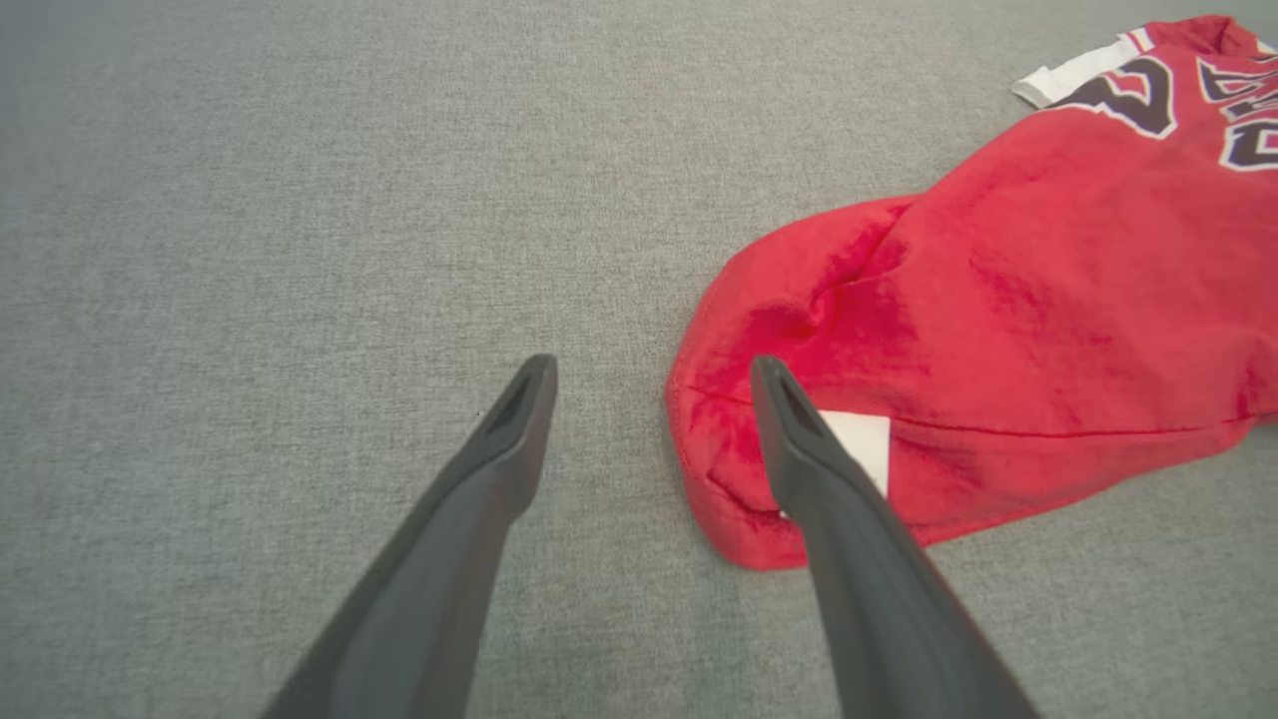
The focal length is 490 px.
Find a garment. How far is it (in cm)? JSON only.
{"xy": [1026, 308], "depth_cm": 13.7}
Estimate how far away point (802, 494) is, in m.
0.08
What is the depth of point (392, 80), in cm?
19.6
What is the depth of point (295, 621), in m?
0.12
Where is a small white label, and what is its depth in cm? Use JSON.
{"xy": [863, 430], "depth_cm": 12.8}
